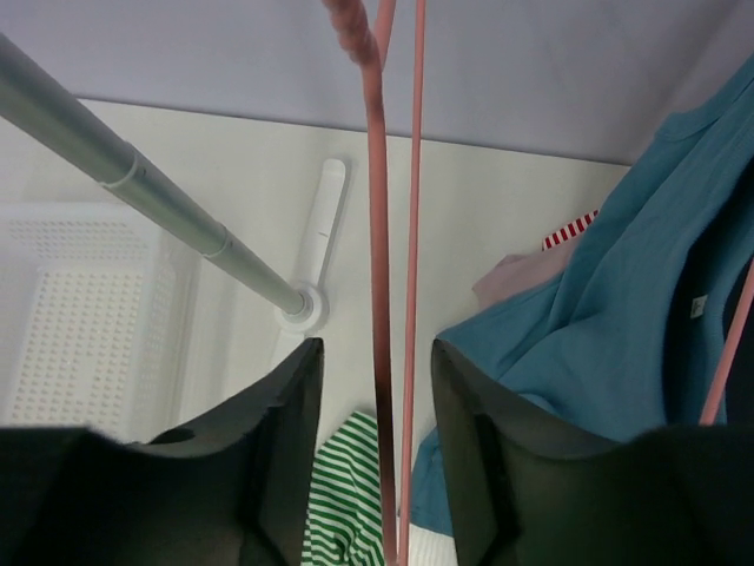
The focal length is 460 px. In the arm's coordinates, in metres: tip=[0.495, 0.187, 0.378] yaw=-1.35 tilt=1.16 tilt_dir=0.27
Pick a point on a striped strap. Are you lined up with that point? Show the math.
Striped strap: at (344, 524)
Going straight down, the gripper lands at: (420, 401)
Gap right in the image ≈ -0.077 m
Gap up in the image ≈ -0.117 m
Image right, in the arm's axes = (cos(yaw), sin(yaw)) = (cos(-1.35), sin(-1.35)) = (0.219, -0.976)
Image up, in the arm's axes = (-sin(yaw), cos(yaw)) = (0.976, 0.219)
Move = gap right × image right + gap up × image up = -0.077 × (0.219, -0.976) + (-0.117) × (0.976, 0.219) = (-0.131, 0.050) m
New position = tip + move = (0.495, 0.187) + (-0.131, 0.050) = (0.364, 0.237) m
Length of the move = √((-0.131)² + 0.050²) = 0.140 m
Lined up (within 0.02 m)? 0.140 ≥ 0.02, so no
